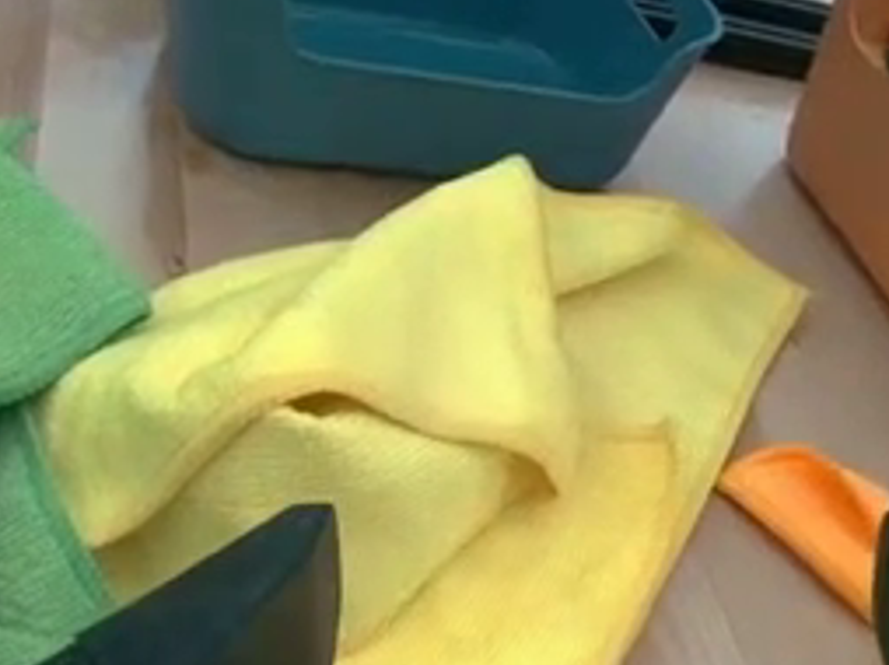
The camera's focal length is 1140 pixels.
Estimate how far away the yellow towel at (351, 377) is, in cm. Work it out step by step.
True span ≈ 15.7 cm
Edges: (167, 287), (685, 542)
Apparent span = √((685 − 167)² + (542 − 287)²) = 577 px
Depth = focal length × true span / apparent span = 1140 × 15.7 / 577 = 31.0 cm
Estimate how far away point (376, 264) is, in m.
0.289
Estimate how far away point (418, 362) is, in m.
0.269
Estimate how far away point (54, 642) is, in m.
0.225
